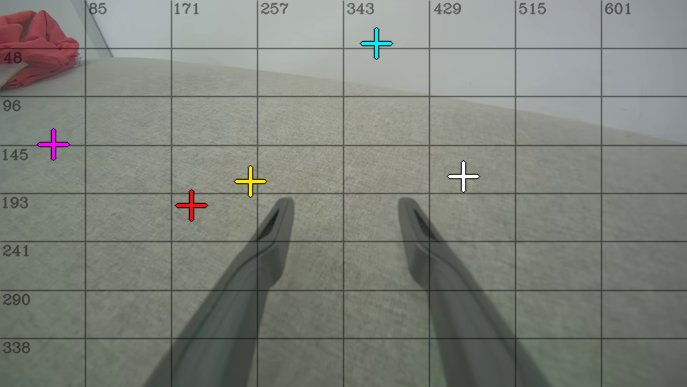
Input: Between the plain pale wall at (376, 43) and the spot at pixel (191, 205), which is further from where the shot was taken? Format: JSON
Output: {"result": "plain pale wall at (376, 43)"}
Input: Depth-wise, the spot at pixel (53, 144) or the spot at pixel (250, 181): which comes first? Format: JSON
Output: {"result": "spot at pixel (250, 181)"}
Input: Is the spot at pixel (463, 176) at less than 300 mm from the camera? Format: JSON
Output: {"result": true}
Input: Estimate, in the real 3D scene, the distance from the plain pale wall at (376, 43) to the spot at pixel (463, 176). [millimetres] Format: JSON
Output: {"result_mm": 368}
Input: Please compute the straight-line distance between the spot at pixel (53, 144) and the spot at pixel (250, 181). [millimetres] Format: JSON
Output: {"result_mm": 165}
